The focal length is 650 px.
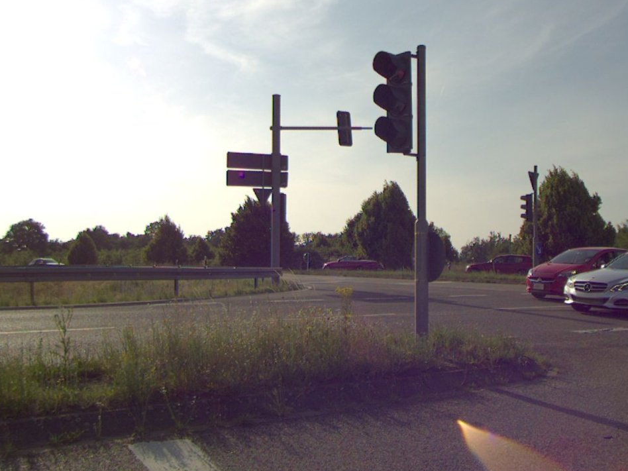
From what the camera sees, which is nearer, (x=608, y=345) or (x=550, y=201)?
(x=608, y=345)

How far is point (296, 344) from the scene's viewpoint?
261 inches

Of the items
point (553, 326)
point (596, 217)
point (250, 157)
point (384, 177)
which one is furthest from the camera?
point (384, 177)

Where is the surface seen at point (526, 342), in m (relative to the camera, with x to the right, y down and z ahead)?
(3.13, 1.51, 9.60)

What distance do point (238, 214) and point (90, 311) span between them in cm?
5270

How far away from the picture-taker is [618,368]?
7728 mm

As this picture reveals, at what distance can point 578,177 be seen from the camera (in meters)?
47.3

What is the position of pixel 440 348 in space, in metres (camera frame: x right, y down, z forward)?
(1.50, 1.29, 7.75)

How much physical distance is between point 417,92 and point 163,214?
71488mm

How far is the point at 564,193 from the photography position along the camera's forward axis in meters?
46.7

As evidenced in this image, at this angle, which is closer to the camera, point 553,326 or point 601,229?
point 553,326

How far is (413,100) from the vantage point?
7.96 meters

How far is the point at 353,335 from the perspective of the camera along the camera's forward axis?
7191 mm

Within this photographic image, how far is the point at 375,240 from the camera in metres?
54.9

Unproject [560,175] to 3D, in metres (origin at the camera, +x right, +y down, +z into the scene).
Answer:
(17.79, -4.19, 47.23)

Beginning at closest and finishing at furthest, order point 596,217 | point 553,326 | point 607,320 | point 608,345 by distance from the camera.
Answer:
point 608,345
point 553,326
point 607,320
point 596,217

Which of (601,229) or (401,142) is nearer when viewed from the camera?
(401,142)

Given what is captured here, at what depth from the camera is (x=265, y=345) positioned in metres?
6.44

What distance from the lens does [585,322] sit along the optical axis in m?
11.9

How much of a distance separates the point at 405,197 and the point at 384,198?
7.57 feet

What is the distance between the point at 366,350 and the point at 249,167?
64.6 feet

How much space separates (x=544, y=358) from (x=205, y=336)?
4.39 metres

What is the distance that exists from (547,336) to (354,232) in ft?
154
